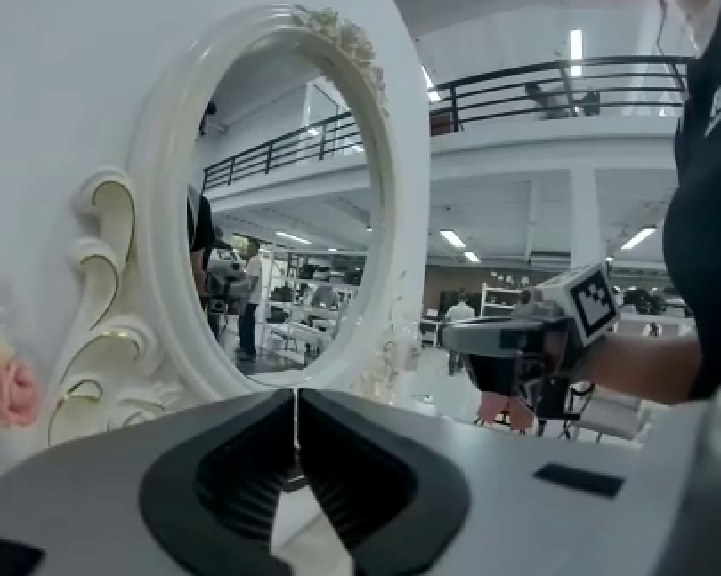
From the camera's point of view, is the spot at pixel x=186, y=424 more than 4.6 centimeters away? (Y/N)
Y
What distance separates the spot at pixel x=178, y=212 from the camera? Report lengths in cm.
20.0 centimeters
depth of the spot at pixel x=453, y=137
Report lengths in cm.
280.8 centimeters
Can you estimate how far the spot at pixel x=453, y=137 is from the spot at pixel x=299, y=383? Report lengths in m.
3.236 meters
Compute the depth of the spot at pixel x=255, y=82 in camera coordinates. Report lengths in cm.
29.0 centimeters
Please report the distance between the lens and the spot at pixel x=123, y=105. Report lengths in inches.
5.9 inches
